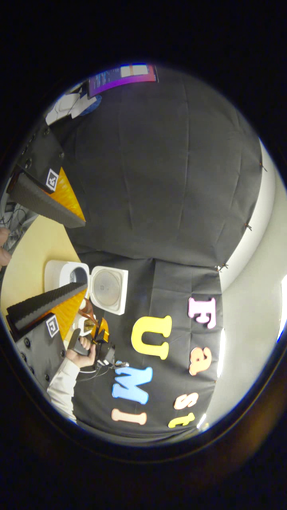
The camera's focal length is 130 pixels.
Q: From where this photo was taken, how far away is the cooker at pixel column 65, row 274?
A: 46 cm
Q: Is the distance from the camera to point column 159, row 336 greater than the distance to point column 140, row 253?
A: No
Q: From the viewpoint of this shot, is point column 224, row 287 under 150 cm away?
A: No
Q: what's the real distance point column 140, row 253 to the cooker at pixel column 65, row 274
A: 82 cm
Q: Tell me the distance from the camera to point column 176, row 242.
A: 103 cm
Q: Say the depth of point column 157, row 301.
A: 103 cm
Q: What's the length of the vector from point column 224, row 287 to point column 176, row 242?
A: 247 cm
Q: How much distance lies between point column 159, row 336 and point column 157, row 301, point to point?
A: 31 cm
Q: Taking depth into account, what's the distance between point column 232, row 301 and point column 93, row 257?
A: 323 cm
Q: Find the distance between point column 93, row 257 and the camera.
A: 125 cm
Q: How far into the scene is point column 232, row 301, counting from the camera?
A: 207 cm
